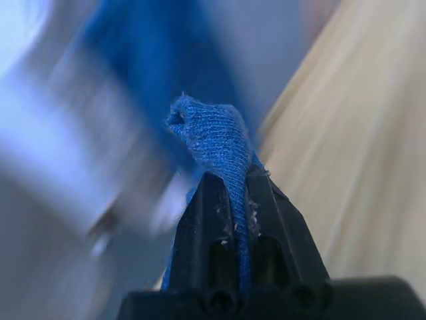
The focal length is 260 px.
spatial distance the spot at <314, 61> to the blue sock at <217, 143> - 26 cm
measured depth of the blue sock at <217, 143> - 8 cm
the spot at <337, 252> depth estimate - 17 cm
